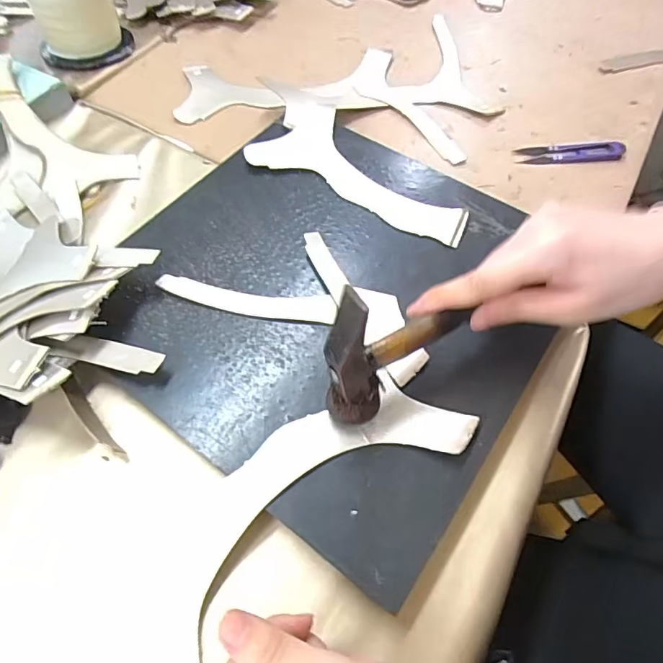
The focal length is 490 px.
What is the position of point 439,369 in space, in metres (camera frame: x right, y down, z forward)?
(0.070, 0.025, 0.321)

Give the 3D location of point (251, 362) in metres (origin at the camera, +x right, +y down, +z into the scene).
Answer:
(-0.053, 0.020, 0.323)

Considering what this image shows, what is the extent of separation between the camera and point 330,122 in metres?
0.440

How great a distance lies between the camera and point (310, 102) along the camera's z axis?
466 mm

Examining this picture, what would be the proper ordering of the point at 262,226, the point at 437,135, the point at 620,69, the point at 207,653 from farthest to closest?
the point at 620,69 > the point at 437,135 > the point at 262,226 > the point at 207,653

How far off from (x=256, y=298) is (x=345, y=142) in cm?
18.1

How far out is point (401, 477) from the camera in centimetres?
28.7

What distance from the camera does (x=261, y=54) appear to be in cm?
53.7

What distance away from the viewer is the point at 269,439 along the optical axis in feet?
0.957

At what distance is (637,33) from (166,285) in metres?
0.615

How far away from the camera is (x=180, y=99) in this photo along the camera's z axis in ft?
1.670

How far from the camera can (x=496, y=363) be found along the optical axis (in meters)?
0.319

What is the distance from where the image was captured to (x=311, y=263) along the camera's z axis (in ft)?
1.193

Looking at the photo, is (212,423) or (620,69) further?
(620,69)

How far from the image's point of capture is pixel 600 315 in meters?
0.277

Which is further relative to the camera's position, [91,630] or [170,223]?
[170,223]

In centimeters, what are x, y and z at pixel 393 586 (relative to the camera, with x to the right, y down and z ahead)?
(3.2, 13.3, 25.5)

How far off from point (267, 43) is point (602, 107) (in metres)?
0.365

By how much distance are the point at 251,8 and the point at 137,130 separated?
0.232 metres

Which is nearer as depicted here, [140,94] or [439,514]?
[439,514]

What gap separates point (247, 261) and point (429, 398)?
0.166 m

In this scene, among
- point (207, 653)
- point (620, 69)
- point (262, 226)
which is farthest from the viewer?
point (620, 69)

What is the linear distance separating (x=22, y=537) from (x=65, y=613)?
0.054m
